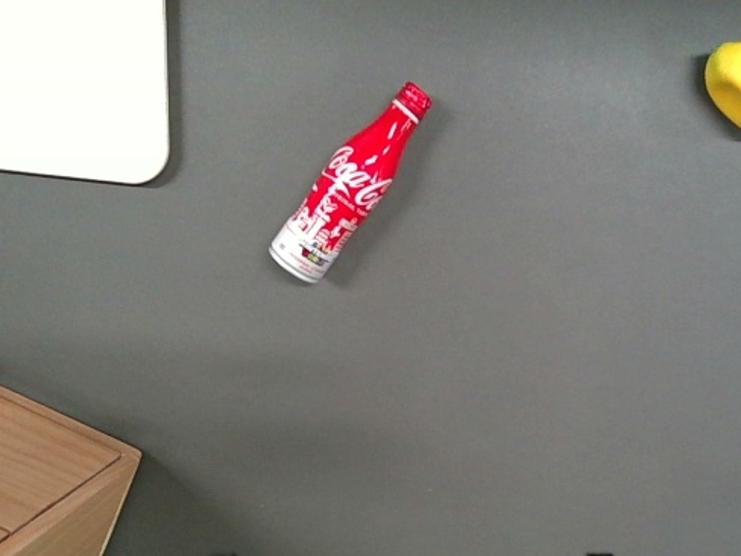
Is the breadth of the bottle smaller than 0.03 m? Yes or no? no
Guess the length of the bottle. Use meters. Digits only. 0.184
